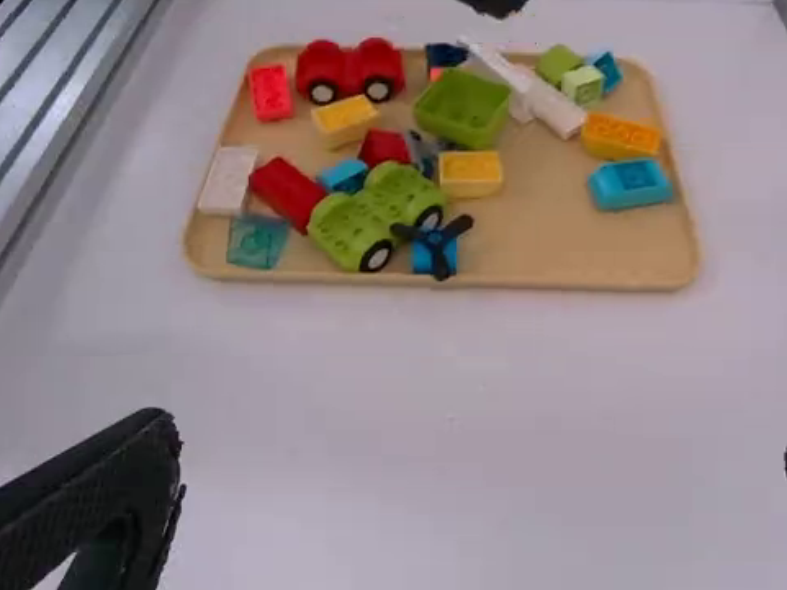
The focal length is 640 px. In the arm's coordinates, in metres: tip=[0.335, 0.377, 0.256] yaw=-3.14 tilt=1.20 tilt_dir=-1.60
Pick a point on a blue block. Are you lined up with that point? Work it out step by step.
Blue block: at (630, 183)
Where the gripper would land if lowered straight down: below the picture
Error right in the picture ≈ 0.132 m
Error up in the picture ≈ 0.317 m
Picture right, in the arm's axes = (cos(yaw), sin(yaw)) = (cos(-3.14), sin(-3.14)) = (-1.000, -0.002)
Picture up, in the arm's axes = (-sin(yaw), cos(yaw)) = (0.002, -1.000)
Move = error right × picture right + error up × picture up = 0.132 × (-1.000, -0.002) + 0.317 × (0.002, -1.000) = (-0.131, -0.317) m
Target = tip + move = (0.335, 0.377) + (-0.131, -0.317) = (0.204, 0.060) m
Distance to move = √((-0.131)² + (-0.317)²) = 0.343 m
Lined up (within 0.02 m)? 0.343 ≥ 0.02, so no
